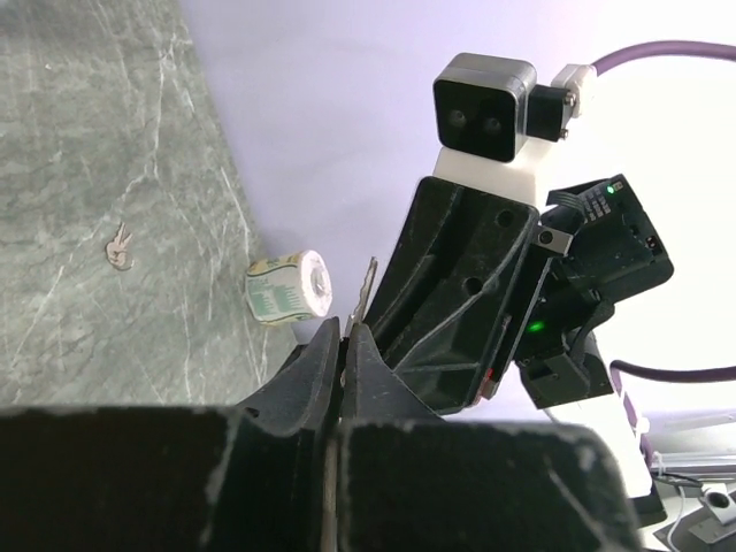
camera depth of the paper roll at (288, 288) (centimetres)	62
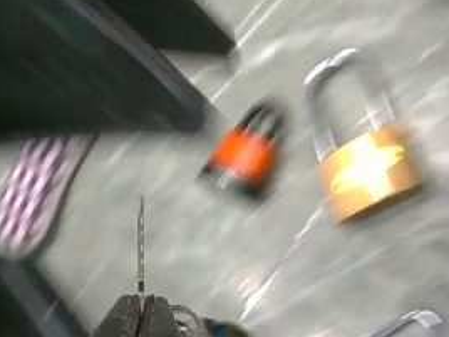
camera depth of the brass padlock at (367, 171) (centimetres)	40
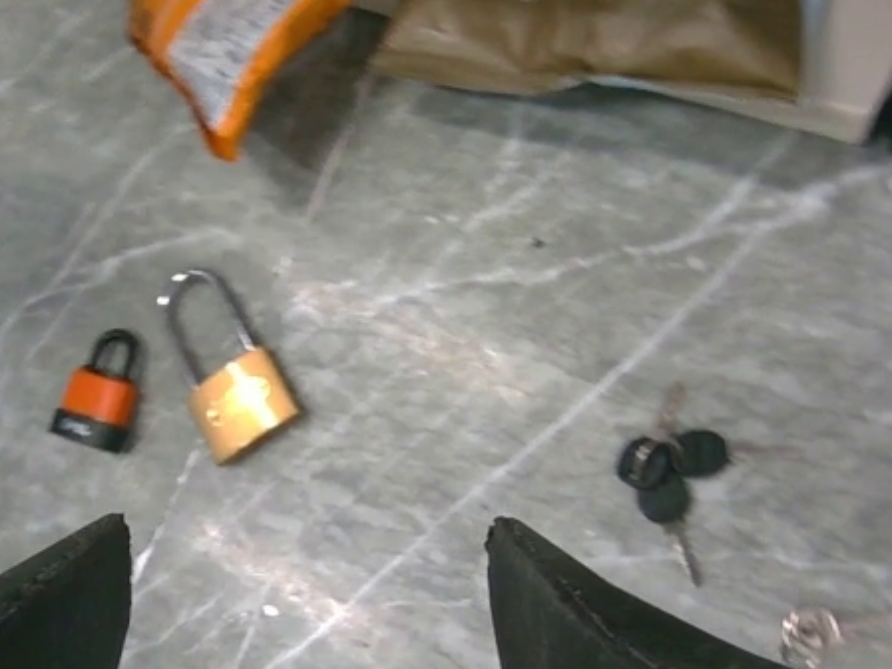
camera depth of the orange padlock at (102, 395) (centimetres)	46
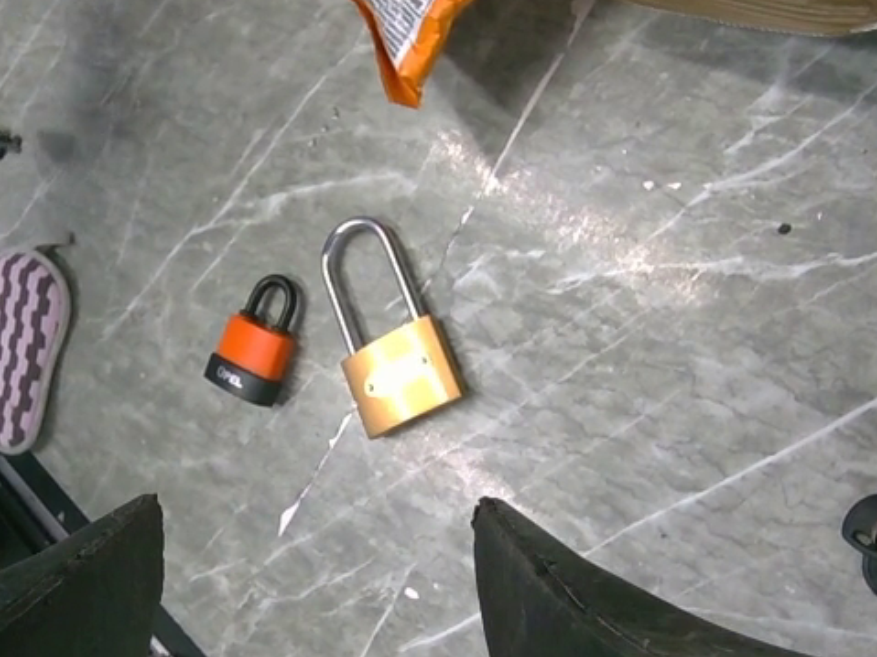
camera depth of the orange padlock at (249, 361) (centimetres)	41
